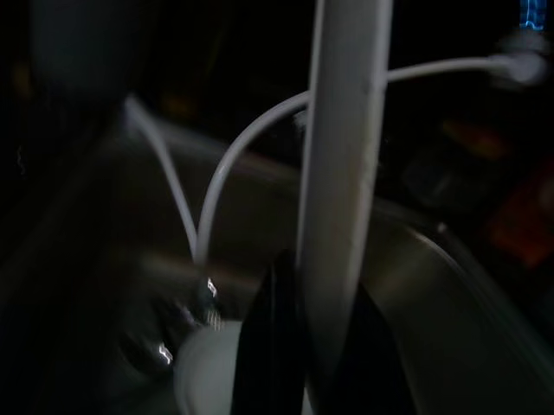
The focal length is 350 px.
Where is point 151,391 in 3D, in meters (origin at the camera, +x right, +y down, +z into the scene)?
(-0.137, 0.212, 0.382)

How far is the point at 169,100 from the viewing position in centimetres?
44.7

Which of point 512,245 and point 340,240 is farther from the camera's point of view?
point 512,245

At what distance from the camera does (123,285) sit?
460mm

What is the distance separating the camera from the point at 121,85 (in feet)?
1.29

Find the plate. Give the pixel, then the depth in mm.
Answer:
(342, 165), 66 mm

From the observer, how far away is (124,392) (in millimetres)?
372

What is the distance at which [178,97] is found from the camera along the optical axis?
1.469 ft

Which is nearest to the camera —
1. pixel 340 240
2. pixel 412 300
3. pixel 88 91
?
pixel 340 240

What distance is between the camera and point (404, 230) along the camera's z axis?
1.742ft

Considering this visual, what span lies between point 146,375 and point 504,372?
41.5 centimetres

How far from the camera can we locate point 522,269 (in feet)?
1.72

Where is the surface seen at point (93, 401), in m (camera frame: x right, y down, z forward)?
(-0.186, 0.207, 0.355)

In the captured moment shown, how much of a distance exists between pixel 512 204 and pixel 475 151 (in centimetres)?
10.1

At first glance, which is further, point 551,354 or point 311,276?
point 551,354

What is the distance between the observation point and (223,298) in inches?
20.57

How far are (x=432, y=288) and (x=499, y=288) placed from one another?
0.09m

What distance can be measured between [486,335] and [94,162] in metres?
0.50
